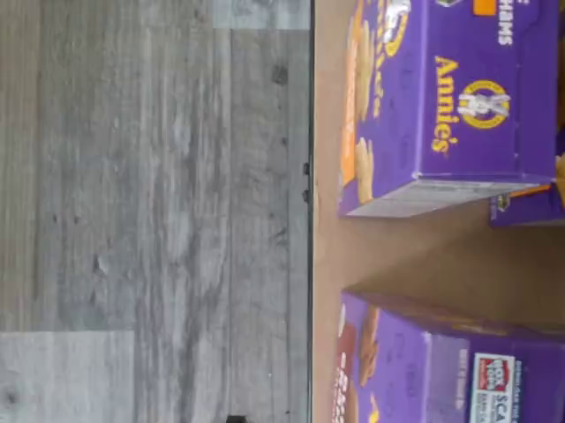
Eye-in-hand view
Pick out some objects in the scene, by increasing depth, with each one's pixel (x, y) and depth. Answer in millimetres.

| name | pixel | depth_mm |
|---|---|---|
| purple cracker box | [448, 102] | 172 |
| purple cracker box | [397, 360] | 197 |
| purple cracker box | [546, 204] | 295 |

